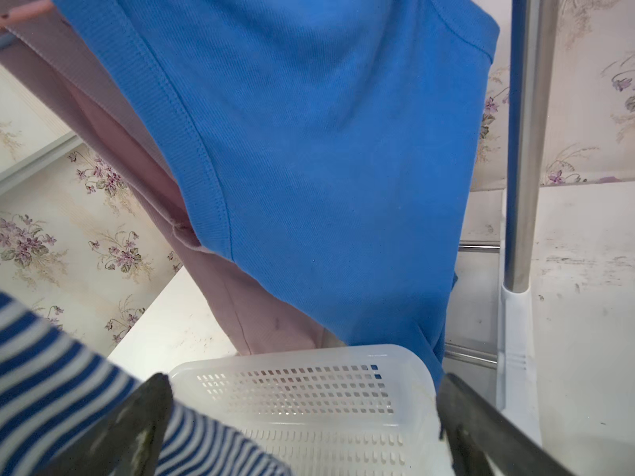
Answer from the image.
Tell me how far it is between the white perforated basket at x=300, y=392 and the spot at x=181, y=180. Answer in a sentence.
Answer: Going straight from the white perforated basket at x=300, y=392 to the spot at x=181, y=180 covers 28 cm.
How far away does the spot at x=26, y=242 sit from the point where this was shot? Tell me briefly.
Answer: The depth of the spot at x=26, y=242 is 55 cm.
How far does the white perforated basket at x=300, y=392 lie from the point of view of this shot? Answer in a sentence.
Answer: In camera coordinates, the white perforated basket at x=300, y=392 has a depth of 33 cm.
Looking at this photo, what's the depth of the spot at x=566, y=210? Answer in a sentence.
Answer: In camera coordinates, the spot at x=566, y=210 has a depth of 43 cm.
The spot at x=181, y=180 — depth? Answer in a sentence.
Answer: The range from the camera to the spot at x=181, y=180 is 16 cm.
Please tell me the depth of the spot at x=35, y=202 as seen from the camera. Answer in a sentence.
Answer: The camera sees the spot at x=35, y=202 at a depth of 56 cm.
Hey, which is nearer the camera, the spot at x=559, y=133 or the spot at x=587, y=397? Answer in a sentence.
Answer: Measured from the camera, the closer of the spot at x=559, y=133 and the spot at x=587, y=397 is the spot at x=587, y=397.
How far apart, point to point, are the spot at x=587, y=198 and the spot at x=35, y=202? Answer in a sentence.
Answer: The Euclidean distance from the spot at x=587, y=198 to the spot at x=35, y=202 measures 105 cm.
